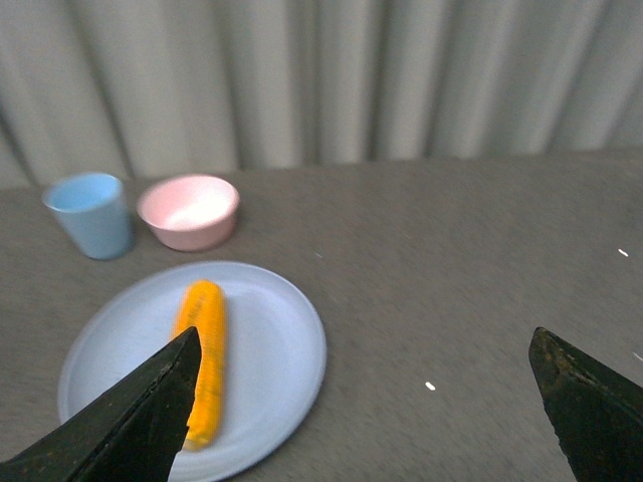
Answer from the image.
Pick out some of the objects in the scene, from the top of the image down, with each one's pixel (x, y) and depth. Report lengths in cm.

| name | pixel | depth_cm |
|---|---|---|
| gray curtain | [123, 88] | 55.8 |
| blue cup | [91, 209] | 44.1 |
| pink bowl | [195, 212] | 56.8 |
| yellow corn cob | [202, 307] | 37.2 |
| light gray plate | [276, 347] | 38.7 |

